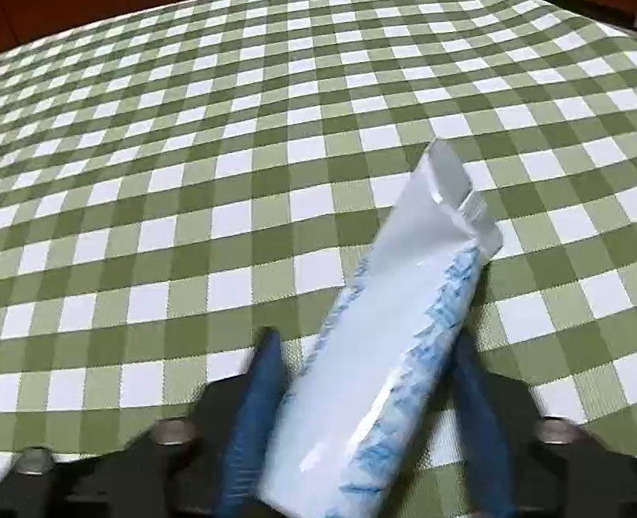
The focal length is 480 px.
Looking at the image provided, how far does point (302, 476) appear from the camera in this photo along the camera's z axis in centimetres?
8.7

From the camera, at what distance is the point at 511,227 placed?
14.9 centimetres

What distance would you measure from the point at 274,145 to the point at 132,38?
19.8cm

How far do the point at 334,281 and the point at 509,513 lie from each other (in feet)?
0.307

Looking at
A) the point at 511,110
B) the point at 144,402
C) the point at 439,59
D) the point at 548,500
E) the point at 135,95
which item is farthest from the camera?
the point at 135,95

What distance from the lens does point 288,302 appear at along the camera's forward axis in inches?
5.69

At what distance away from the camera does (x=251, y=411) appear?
0.089 m

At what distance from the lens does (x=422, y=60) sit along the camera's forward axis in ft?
0.757

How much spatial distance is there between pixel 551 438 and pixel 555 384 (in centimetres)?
5.2

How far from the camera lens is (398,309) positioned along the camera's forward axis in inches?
4.12

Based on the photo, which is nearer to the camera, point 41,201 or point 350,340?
point 350,340

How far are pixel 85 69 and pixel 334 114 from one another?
20.0 centimetres

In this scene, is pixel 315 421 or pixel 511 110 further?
pixel 511 110

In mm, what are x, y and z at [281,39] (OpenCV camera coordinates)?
(-24, -130, 267)

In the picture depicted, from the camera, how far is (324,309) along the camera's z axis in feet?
0.463

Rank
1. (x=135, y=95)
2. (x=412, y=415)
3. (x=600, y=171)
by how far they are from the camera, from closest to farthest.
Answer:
(x=412, y=415) → (x=600, y=171) → (x=135, y=95)

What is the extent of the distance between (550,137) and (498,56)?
7.7cm

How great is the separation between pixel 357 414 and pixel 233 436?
2.5 centimetres

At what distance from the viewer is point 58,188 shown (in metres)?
0.196

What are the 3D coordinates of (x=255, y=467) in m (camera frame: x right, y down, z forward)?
(-0.013, 0.040, 0.087)

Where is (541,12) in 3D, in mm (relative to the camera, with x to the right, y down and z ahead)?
(130, -145, 237)

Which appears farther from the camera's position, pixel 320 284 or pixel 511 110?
pixel 511 110

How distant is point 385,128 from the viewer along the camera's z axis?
185 millimetres
